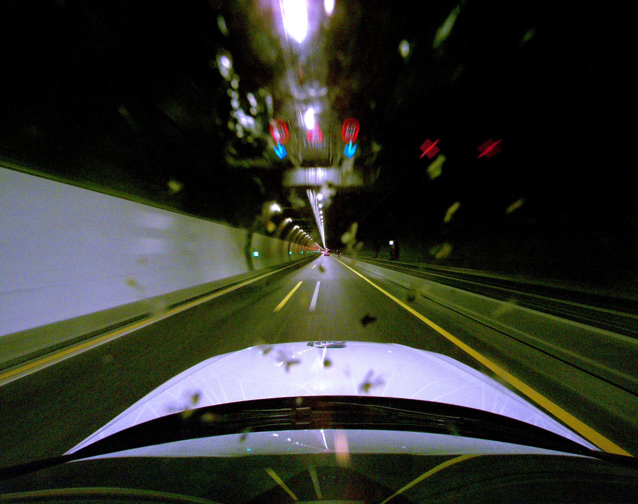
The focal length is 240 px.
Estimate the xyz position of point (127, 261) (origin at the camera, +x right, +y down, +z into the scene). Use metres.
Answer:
(-5.89, 0.33, 7.17)

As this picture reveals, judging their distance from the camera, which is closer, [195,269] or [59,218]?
[59,218]

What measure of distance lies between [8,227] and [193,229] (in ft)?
20.3

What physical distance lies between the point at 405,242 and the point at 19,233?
3230cm

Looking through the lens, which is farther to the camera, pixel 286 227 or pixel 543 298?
pixel 286 227

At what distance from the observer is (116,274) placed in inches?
267

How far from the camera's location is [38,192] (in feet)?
16.0

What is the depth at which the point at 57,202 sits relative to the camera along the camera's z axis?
5283 millimetres

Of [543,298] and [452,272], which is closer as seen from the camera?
[543,298]

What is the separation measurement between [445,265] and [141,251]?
2164cm

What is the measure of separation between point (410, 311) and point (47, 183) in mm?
8523

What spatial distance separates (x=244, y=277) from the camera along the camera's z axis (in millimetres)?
13867

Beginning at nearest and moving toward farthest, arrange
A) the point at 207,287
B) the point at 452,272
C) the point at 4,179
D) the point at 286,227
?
the point at 4,179 → the point at 207,287 → the point at 452,272 → the point at 286,227

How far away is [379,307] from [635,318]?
17.5 ft

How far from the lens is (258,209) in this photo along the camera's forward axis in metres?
17.3

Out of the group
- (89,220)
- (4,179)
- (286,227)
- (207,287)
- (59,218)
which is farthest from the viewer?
(286,227)

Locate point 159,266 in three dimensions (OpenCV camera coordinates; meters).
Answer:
(-5.85, 0.57, 8.53)

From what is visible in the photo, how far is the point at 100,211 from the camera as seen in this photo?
6290mm

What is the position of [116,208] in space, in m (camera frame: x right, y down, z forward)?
(-5.85, -1.18, 6.72)

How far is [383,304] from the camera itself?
674 cm

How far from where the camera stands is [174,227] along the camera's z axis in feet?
30.8

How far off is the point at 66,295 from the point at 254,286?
6.05 meters

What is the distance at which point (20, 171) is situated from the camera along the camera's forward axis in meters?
4.53
